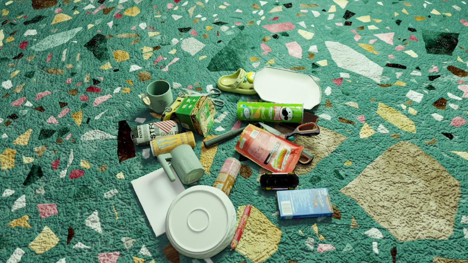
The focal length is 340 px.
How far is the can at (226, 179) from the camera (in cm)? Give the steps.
Opposite edges: (235, 158), (220, 190)
Real size parallel to the image plane: about 10.9 cm
Apparent size = sqrt((235 - 220)^2 + (190 - 158)^2) = 35 px
Depth = focal length * real size / apparent size = 340 * 10.9 / 35 = 105.9 cm
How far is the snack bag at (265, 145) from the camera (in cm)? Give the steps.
Opposite edges: (239, 138), (297, 163)
Real size parallel to the image plane: about 20.9 cm
Apparent size = sqrt((297 - 239)^2 + (163 - 138)^2) = 63 px
Depth = focal length * real size / apparent size = 340 * 20.9 / 63 = 112.8 cm
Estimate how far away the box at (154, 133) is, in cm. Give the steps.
Opposite edges: (131, 137), (178, 128)
Real size parallel to the image plane: about 16.9 cm
Apparent size = sqrt((178 - 131)^2 + (137 - 128)^2) = 48 px
Depth = focal length * real size / apparent size = 340 * 16.9 / 48 = 119.7 cm
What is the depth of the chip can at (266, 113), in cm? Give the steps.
Opposite edges: (236, 110), (303, 113)
Real size parallel to the image plane: about 23.8 cm
Apparent size = sqrt((303 - 236)^2 + (113 - 110)^2) = 67 px
Depth = focal length * real size / apparent size = 340 * 23.8 / 67 = 120.8 cm
